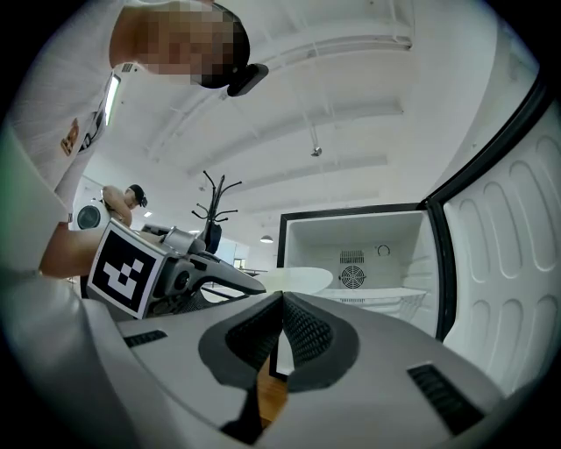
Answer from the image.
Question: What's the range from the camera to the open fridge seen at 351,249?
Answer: 572 millimetres

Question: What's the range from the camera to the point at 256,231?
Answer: 7290 millimetres

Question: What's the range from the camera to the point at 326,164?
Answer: 3902 millimetres

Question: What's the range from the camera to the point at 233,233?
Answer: 6306 millimetres

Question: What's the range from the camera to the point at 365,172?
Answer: 3807 millimetres

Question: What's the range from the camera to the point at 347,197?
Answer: 5065 millimetres

